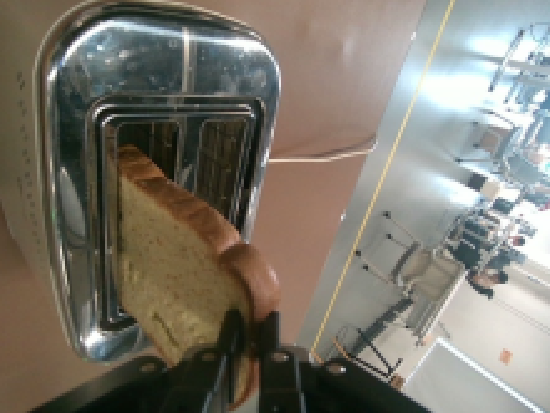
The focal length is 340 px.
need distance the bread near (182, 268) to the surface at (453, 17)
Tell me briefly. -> Best guess: 3054 mm.
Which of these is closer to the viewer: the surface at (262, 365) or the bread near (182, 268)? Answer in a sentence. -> The closer one is the surface at (262, 365).
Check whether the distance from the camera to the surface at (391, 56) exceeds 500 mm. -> yes
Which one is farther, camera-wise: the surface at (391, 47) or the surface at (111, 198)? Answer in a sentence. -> I'd go with the surface at (391, 47).
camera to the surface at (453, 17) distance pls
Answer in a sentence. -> The camera is 2500 mm from the surface at (453, 17).
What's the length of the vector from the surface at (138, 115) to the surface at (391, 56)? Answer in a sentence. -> They're about 618 mm apart.
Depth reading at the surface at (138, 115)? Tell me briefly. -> 180 mm.
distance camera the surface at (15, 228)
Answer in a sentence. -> Its depth is about 282 mm.
